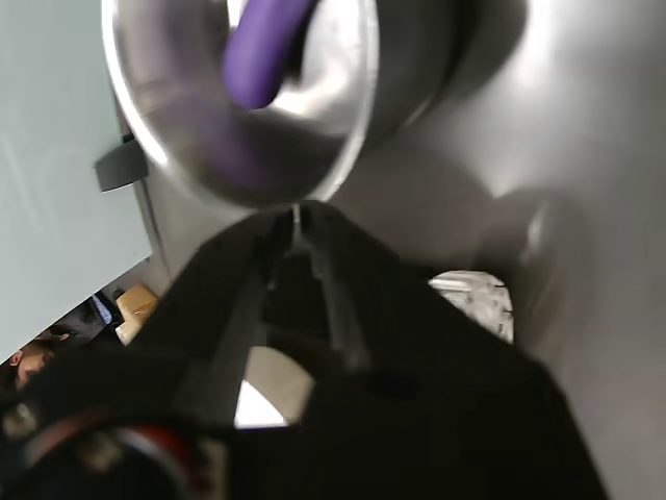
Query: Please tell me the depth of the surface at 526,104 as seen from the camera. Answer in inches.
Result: 8.1 in
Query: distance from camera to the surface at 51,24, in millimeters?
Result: 376 mm
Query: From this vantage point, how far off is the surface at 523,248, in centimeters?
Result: 25.0 cm
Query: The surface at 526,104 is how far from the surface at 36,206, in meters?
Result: 0.512 m
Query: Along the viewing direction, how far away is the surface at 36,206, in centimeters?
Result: 44.7 cm
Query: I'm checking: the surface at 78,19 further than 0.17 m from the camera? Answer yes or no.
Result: yes
